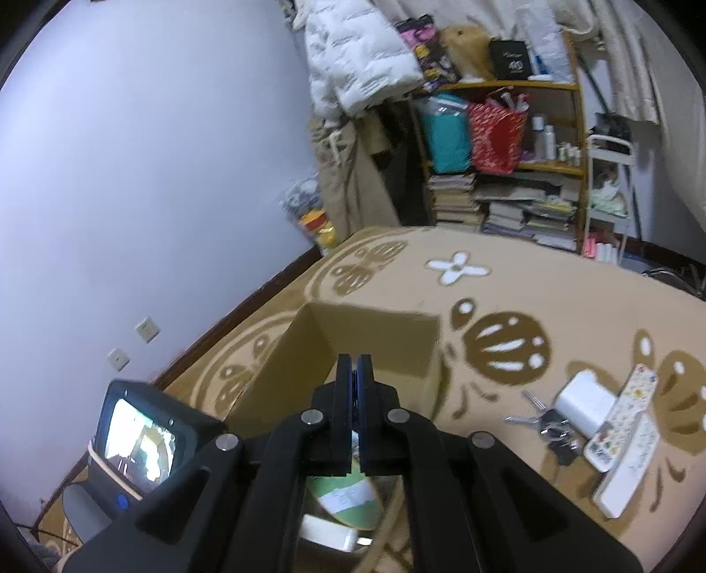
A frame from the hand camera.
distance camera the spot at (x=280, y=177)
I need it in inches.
46.9 inches.
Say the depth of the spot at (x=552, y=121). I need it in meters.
0.708 meters.
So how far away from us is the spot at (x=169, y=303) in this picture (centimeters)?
97.5 centimeters.
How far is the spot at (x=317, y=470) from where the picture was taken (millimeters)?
65 millimeters.
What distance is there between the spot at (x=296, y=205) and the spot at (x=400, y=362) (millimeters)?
1043 millimeters.
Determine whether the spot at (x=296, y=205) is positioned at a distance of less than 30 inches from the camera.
No.
